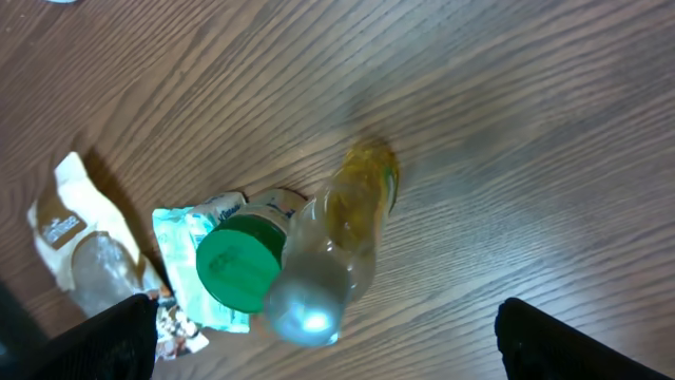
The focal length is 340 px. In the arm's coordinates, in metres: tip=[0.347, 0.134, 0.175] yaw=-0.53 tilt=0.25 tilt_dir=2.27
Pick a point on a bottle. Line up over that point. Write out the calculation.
Bottle: at (327, 274)
Going straight down, the gripper lands at: (379, 190)
Error right in the picture ≈ -0.010 m
Error up in the picture ≈ -0.009 m
Picture right, in the arm's axes = (cos(yaw), sin(yaw)) = (cos(-0.53), sin(-0.53)) = (0.863, -0.506)
Picture up, in the arm's axes = (-sin(yaw), cos(yaw)) = (0.506, 0.863)
Move = error right · picture right + error up · picture up = -0.010 · (0.863, -0.506) + (-0.009) · (0.506, 0.863) = (-0.013, -0.003) m
Goal = tip + move = (0.347, 0.134) + (-0.013, -0.003) = (0.334, 0.131) m
Length of the move = √((-0.013)² + (-0.003)²) = 0.013 m
Lined up to begin with (within 0.02 m)? 0.013 < 0.02, so yes
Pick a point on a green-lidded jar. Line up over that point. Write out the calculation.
Green-lidded jar: at (239, 248)
Going straight down, the gripper lands at: (379, 190)
Error right in the picture ≈ -0.089 m
Error up in the picture ≈ -0.048 m
Picture right, in the arm's axes = (cos(yaw), sin(yaw)) = (cos(-0.53), sin(-0.53)) = (0.863, -0.506)
Picture up, in the arm's axes = (-sin(yaw), cos(yaw)) = (0.506, 0.863)
Move = error right · picture right + error up · picture up = -0.089 · (0.863, -0.506) + (-0.048) · (0.506, 0.863) = (-0.101, 0.004) m
Goal = tip + move = (0.347, 0.134) + (-0.101, 0.004) = (0.246, 0.138) m
Length of the move = √((-0.101)² + 0.004²) = 0.101 m
Lined up to begin with (within 0.02 m)? 0.101 ≥ 0.02, so no
